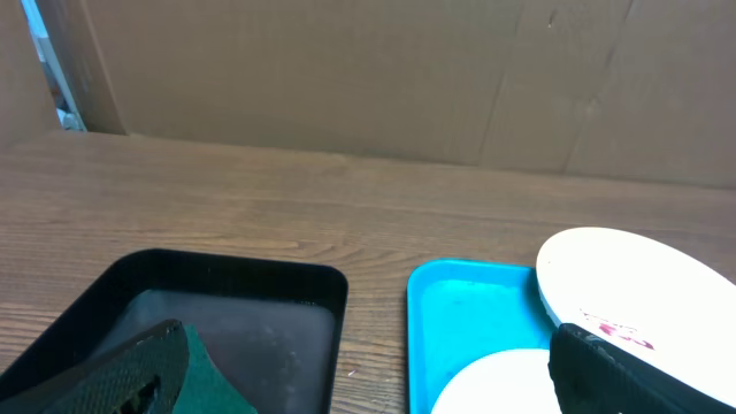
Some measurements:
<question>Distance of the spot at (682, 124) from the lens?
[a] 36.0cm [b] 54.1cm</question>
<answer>[b] 54.1cm</answer>
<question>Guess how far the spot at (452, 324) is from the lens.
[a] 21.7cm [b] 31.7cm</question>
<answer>[b] 31.7cm</answer>
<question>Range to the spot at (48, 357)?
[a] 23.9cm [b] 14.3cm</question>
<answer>[a] 23.9cm</answer>
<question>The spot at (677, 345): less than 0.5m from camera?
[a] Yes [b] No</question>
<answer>[a] Yes</answer>
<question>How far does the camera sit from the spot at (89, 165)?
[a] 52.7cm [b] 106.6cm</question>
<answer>[a] 52.7cm</answer>
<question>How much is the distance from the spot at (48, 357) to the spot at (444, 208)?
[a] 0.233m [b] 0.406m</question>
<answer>[b] 0.406m</answer>
